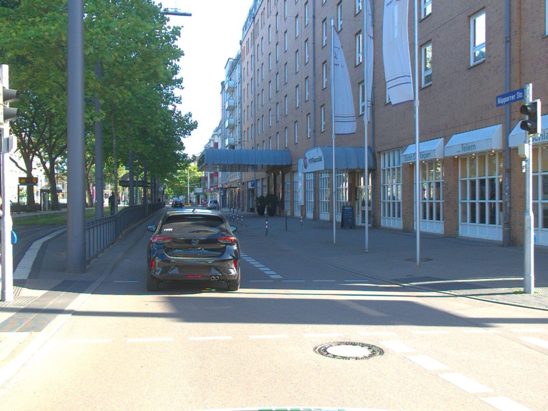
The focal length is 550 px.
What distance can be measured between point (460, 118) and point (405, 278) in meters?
10.7

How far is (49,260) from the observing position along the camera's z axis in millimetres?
13143

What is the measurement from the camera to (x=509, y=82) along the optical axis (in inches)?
686

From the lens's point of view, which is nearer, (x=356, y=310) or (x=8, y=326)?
(x=8, y=326)

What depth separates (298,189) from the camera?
46611 mm

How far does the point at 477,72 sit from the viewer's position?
19387 millimetres

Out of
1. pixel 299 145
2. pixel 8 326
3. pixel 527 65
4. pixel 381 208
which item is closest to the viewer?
pixel 8 326

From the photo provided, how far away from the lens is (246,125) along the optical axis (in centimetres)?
7477

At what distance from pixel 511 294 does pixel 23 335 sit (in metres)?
7.89

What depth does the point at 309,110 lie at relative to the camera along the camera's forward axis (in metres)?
41.9

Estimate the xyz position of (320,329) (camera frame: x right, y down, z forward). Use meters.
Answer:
(0.58, 1.50, 6.99)

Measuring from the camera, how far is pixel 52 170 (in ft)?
223

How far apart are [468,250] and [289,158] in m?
32.3

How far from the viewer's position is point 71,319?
24.1 ft

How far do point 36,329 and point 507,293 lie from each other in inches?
302

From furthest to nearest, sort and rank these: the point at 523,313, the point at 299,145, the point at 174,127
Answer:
the point at 299,145 → the point at 174,127 → the point at 523,313

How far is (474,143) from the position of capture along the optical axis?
62.1 ft

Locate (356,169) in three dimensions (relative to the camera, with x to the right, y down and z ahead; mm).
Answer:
(4797, -2003, 32342)

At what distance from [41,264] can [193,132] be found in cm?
2569

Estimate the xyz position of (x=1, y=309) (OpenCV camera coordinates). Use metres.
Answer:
(-3.77, 1.37, 7.66)

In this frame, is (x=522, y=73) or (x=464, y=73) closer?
(x=522, y=73)

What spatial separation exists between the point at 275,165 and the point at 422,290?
130 feet

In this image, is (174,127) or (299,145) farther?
(299,145)
